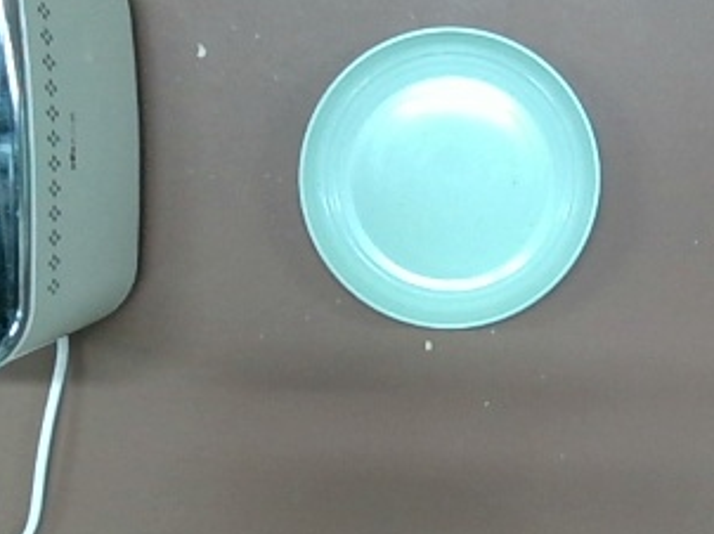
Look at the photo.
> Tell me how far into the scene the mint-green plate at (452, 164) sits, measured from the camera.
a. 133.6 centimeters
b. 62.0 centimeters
b. 62.0 centimeters
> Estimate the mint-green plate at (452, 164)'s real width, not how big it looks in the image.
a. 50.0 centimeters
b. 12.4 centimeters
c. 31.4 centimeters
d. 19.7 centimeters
d. 19.7 centimeters
